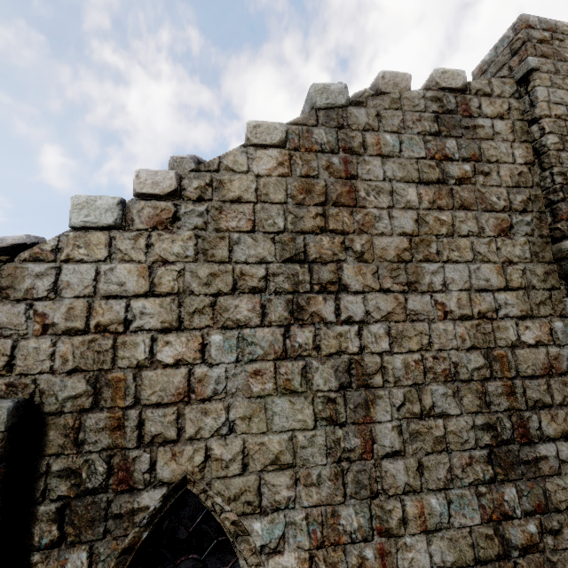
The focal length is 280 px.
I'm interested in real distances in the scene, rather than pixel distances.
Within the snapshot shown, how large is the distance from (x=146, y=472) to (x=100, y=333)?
1832 mm

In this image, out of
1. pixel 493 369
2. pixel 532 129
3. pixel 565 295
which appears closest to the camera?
pixel 493 369

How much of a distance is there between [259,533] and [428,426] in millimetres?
2710

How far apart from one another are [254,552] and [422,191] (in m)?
5.84

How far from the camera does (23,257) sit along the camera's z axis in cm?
370

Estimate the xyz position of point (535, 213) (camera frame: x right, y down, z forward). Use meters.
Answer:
(4.60, -1.29, 5.20)

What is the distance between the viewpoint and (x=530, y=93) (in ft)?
18.0

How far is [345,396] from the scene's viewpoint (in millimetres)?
4078

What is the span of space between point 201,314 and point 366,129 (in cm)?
420

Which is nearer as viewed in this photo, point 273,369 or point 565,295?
point 273,369

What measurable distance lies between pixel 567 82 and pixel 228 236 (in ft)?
23.6

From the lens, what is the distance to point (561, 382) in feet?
15.2

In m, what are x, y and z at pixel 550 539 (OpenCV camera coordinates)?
(3.83, 3.67, 4.08)

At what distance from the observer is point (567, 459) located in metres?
4.37

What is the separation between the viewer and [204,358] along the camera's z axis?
3.86 m

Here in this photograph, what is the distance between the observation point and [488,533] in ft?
13.1

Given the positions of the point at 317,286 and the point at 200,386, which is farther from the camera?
the point at 317,286

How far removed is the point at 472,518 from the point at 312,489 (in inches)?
92.4

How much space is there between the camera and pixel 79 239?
3859mm

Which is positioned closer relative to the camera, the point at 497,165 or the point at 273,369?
the point at 273,369

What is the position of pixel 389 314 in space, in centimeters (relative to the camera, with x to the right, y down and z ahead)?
(164, 48, 443)

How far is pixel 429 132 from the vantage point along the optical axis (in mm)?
5164

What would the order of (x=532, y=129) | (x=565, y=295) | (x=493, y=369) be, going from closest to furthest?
(x=493, y=369), (x=565, y=295), (x=532, y=129)
